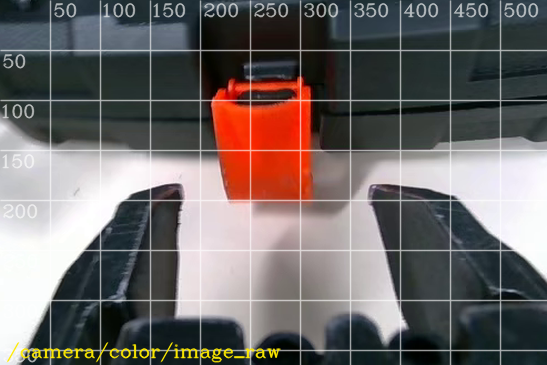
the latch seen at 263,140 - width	0.03 meters
